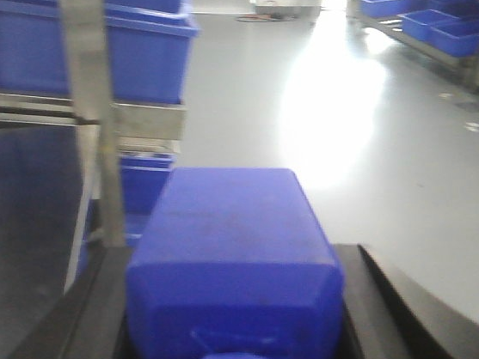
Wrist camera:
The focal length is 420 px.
(1) From where the camera sits, does the spot at (443, 183) lie nearer than the similar blue block located at (232, 233)? Yes or no?
Solution: no
(2) I need to know which of the spot at (272, 105) and the spot at (55, 322) is farther from the camera.
Solution: the spot at (272, 105)
(3) Which of the spot at (373, 151) and the spot at (143, 274) is the camera farther from?
Solution: the spot at (373, 151)
